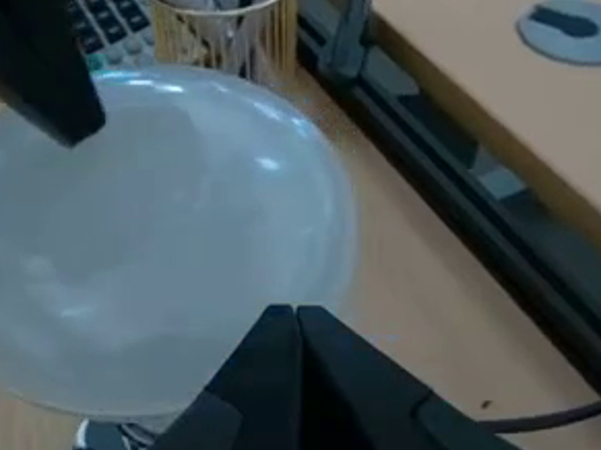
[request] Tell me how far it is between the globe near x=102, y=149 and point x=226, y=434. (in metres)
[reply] ~0.096 meters
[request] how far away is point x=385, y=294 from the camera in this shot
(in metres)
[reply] ~0.330 meters
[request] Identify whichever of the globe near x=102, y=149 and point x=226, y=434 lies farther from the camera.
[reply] The globe near x=102, y=149
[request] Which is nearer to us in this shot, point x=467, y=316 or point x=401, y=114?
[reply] Point x=467, y=316
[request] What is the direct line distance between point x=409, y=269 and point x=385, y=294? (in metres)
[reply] ~0.020 meters
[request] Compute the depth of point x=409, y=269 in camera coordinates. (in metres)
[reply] ~0.339 meters
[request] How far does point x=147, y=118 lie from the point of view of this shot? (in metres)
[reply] ~0.149 meters
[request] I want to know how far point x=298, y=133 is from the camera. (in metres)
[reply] ~0.153 meters
